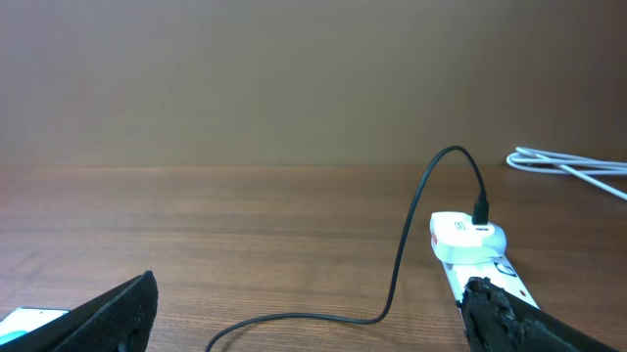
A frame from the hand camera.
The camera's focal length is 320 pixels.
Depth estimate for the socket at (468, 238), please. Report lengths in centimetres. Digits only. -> 32.5
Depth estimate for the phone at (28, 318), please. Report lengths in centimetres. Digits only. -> 31.5
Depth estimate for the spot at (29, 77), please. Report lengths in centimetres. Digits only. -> 61.8
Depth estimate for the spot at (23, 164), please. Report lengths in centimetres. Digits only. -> 70.9
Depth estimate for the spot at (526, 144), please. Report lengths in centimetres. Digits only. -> 59.4
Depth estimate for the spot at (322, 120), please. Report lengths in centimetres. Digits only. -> 60.7
